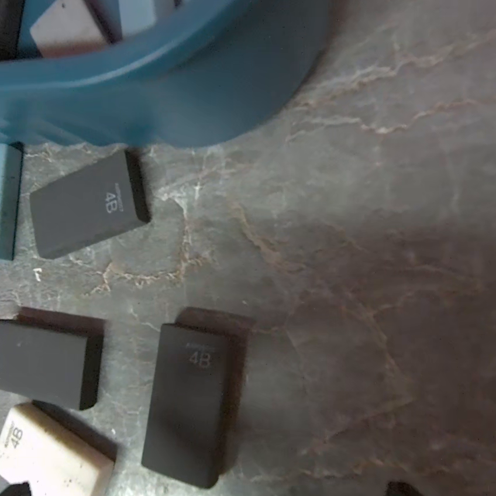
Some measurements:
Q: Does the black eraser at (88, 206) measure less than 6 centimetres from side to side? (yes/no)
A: yes
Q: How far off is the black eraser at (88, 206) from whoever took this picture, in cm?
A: ~14.2 centimetres
